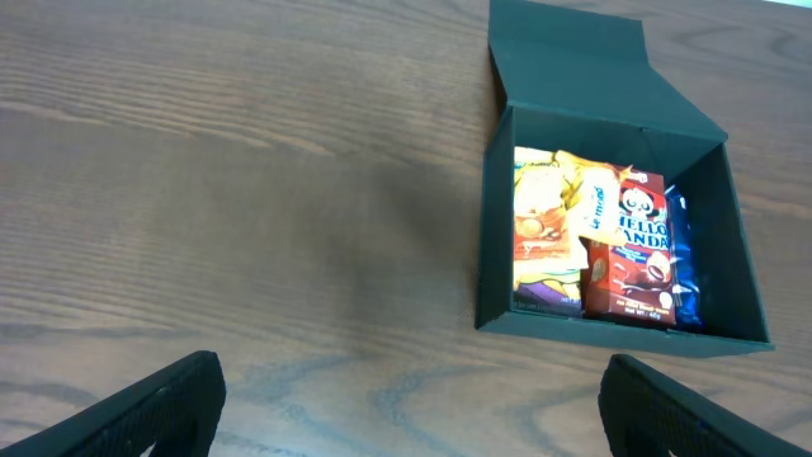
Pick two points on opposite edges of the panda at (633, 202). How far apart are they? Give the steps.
Physical size ≈ 3.6 cm
Edge pixels: (620, 197), (658, 213)
Size in pixels = √((658 − 620)² + (213 − 197)²) = 41 px
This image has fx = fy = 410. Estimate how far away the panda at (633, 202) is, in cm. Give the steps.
Distance = focal length × physical size / size in pixels = 410 × 3.6 / 41 = 36.0 cm
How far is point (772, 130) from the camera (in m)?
0.480
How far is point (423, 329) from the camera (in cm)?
34.9
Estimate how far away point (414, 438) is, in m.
0.316
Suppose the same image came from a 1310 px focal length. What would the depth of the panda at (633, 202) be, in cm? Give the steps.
Distance = focal length × physical size / size in pixels = 1310 × 3.6 / 41 = 115.0 cm
